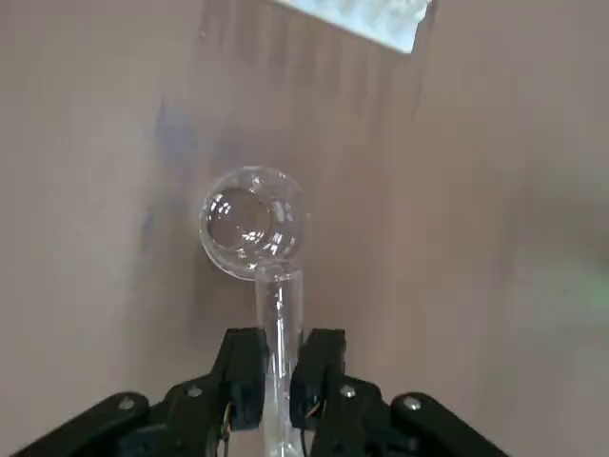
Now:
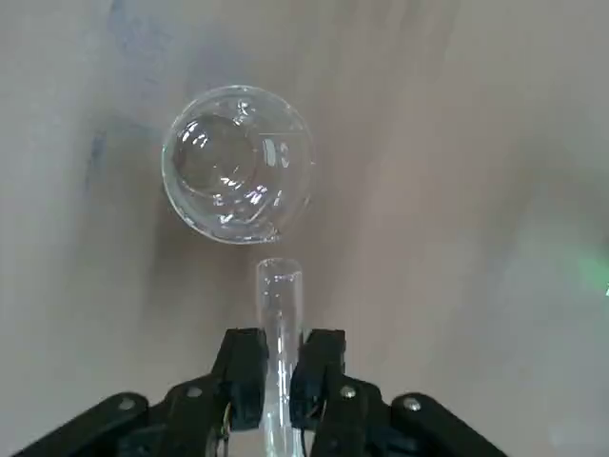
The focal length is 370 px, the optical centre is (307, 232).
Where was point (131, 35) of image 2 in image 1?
[175, 136]
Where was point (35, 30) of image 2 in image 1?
[110, 141]
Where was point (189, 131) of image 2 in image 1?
[216, 202]
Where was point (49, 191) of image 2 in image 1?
[113, 255]
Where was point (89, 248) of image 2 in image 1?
[142, 299]
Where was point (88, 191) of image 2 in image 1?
[142, 254]
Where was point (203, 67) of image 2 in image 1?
[228, 153]
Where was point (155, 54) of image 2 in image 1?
[192, 148]
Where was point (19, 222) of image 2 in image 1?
[91, 280]
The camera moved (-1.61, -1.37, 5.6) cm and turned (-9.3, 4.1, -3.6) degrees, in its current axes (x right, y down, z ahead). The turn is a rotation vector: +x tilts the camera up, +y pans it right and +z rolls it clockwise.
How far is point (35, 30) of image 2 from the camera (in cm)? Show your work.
Same point in image 1: (110, 141)
Lens distortion: small
With the camera's turn undone = (110, 141) rotated by (9.3, -4.1, 3.6) degrees = (70, 54)
Disparity in x = 70 - 35 = 35 px
Pixels from centre = 70 - 307 = -237 px
Depth = (focal length * move right - pixels from centre * move ahead) / disparity = (370 * (-1.61) - (-237) * 5.6) / 35 = (-595.7 - (-1327.2)) / 35 = 731.5 / 35 = 20.9 cm
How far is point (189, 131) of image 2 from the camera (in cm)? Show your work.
Same point in image 1: (216, 202)
Lens distortion: small
With the camera's turn undone = (216, 202) rotated by (9.3, -4.1, 3.6) degrees = (188, 132)
Disparity in x = 188 - 189 = -1 px, too small to triangulate
Estimated depth ≈ 25.2 cm
